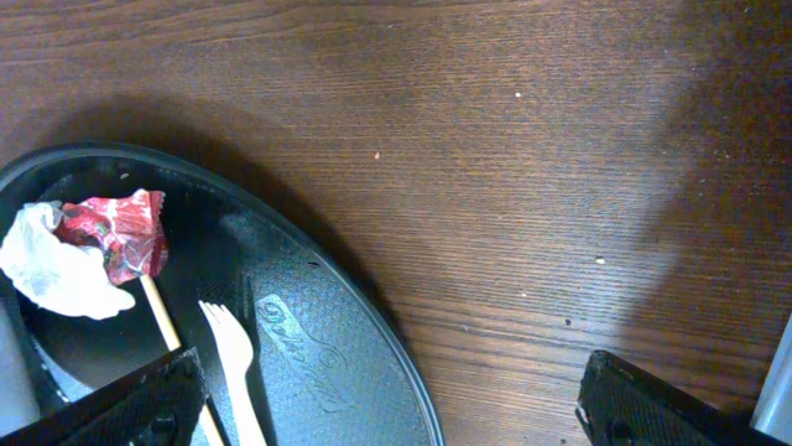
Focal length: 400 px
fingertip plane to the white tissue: 13.3 centimeters
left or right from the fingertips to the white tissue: left
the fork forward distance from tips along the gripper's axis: 12.5 centimeters
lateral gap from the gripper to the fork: 10.0 centimeters to the left
